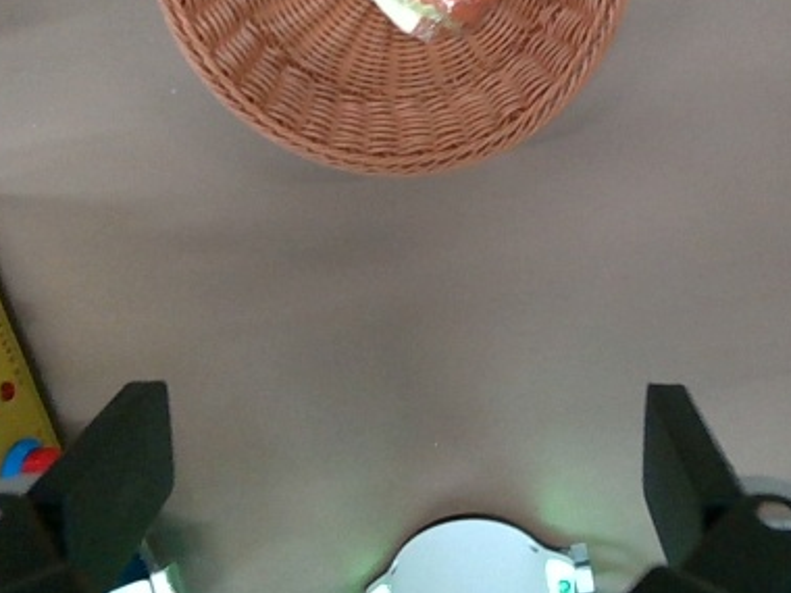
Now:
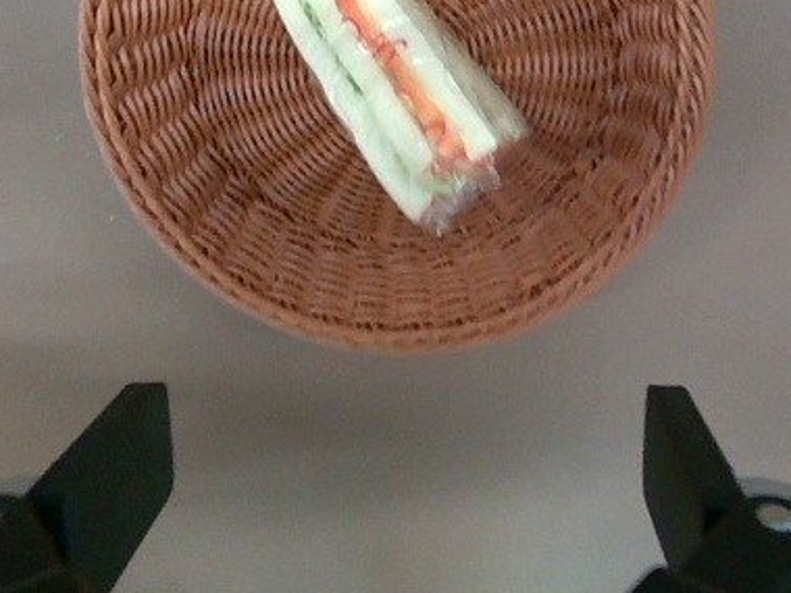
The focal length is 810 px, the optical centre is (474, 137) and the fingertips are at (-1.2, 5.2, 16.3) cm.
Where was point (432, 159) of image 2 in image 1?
out of view
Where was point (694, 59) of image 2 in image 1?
out of view
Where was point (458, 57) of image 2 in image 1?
out of view
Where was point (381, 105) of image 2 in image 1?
out of view
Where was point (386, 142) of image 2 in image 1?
out of view
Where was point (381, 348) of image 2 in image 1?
[393, 172]
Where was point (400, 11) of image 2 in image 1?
out of view
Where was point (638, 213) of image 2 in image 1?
[587, 47]
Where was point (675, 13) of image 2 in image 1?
out of view
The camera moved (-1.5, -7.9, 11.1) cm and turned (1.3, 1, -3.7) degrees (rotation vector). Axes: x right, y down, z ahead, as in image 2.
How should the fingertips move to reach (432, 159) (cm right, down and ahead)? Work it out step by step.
Match in image 1: out of view, so can't triangulate
Depth ≈ 31.1 cm
Right of the camera = (x − centre x) × depth ÷ focal length = (432 − 474) × 31.1 ÷ 810 = -1.6 cm
Down from the camera = (y − centre y) × depth ÷ focal length = (159 − 137) × 31.1 ÷ 810 = 0.8 cm
Offset = (right, down, depth) − fingertips = (-1.6, 0.8, 31.1) − (-1.2, 5.2, 16.3) = (-0.4, -4.4, 14.8) cm
Between the fingers? no
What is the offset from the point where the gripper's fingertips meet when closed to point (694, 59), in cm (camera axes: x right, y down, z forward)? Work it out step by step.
Match in image 1: out of view, so can't triangulate
Depth ≈ 37.3 cm
Right of the camera = (x − centre x) × depth ÷ focal length = (694 − 474) × 37.3 ÷ 810 = 10.1 cm
Down from the camera = (y − centre y) × depth ÷ focal length = (59 − 137) × 37.3 ÷ 810 = -3.6 cm
Offset = (right, down, depth) − fingertips = (10.1, -3.6, 37.3) − (-1.2, 5.2, 16.3) = (11.3, -8.8, 21.0) cm
Between the fingers? no
